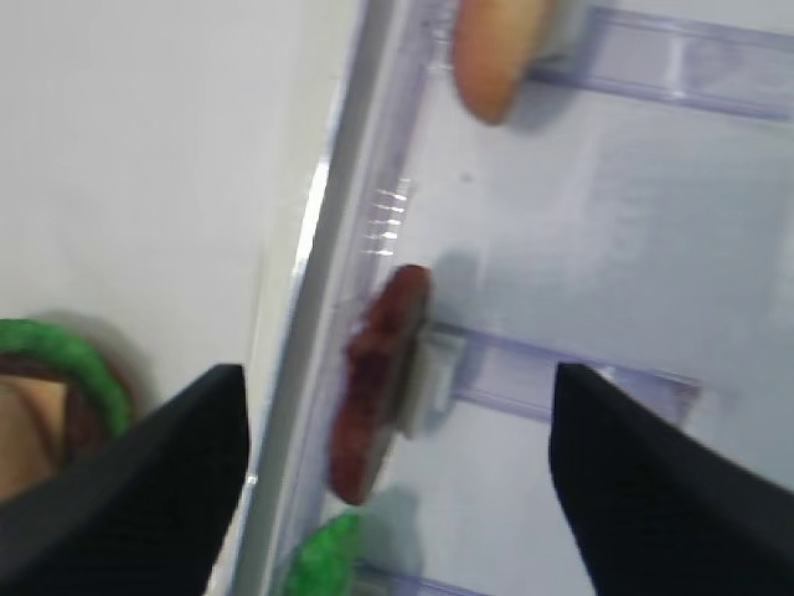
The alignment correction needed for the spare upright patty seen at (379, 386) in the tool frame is 0.2 in left and 1.5 in down.
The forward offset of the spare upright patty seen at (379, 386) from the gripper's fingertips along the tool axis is 2.6 in.
